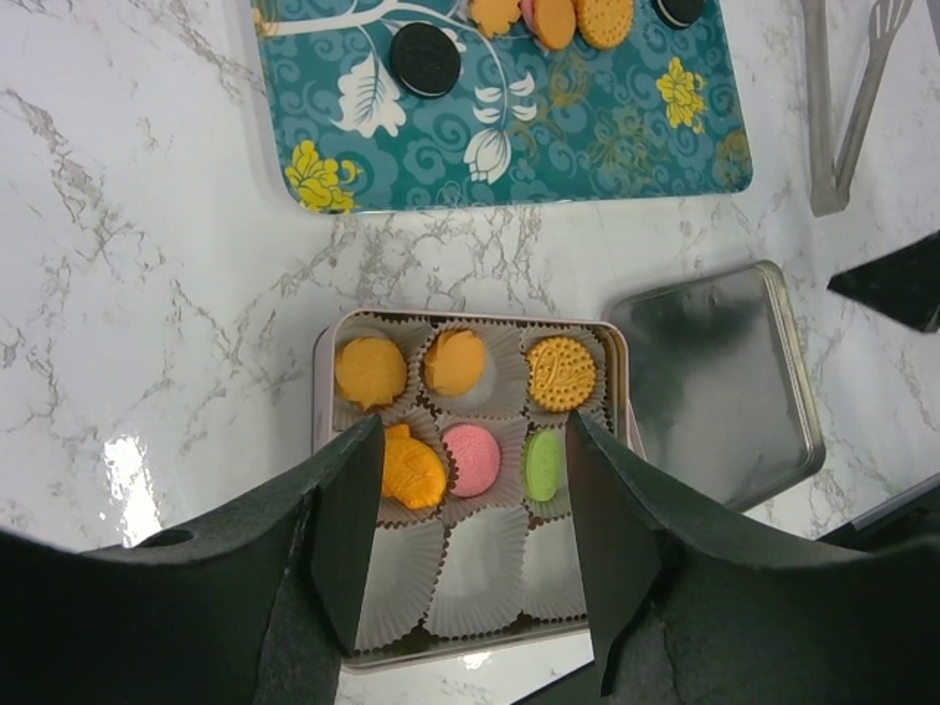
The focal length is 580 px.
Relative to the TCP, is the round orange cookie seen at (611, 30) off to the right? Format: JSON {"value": true}
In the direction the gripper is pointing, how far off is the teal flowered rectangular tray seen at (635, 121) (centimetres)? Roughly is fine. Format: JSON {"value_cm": 34}
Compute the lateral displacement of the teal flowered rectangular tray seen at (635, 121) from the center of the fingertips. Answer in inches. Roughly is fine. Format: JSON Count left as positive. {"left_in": -5}
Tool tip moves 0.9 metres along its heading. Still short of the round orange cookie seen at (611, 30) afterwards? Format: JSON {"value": false}
